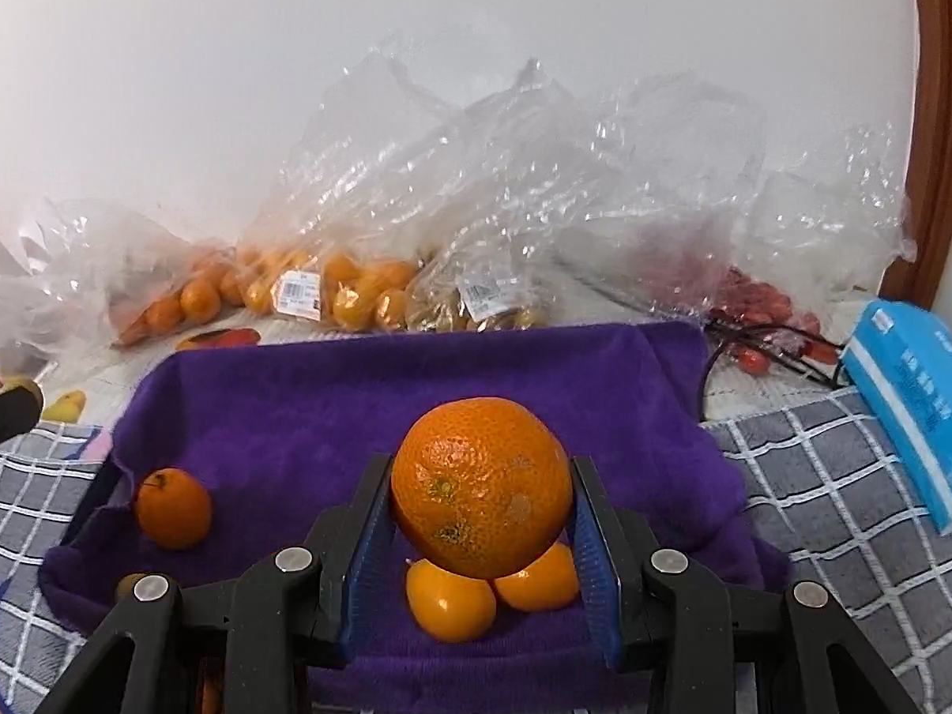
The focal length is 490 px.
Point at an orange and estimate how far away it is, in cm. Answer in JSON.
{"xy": [483, 492], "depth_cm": 9.5}
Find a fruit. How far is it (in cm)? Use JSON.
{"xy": [453, 606], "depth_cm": 16.4}
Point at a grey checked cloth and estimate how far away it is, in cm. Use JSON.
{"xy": [829, 503], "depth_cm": 20.8}
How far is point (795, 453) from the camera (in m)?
0.239
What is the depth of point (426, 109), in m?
0.336
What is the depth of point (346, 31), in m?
0.354
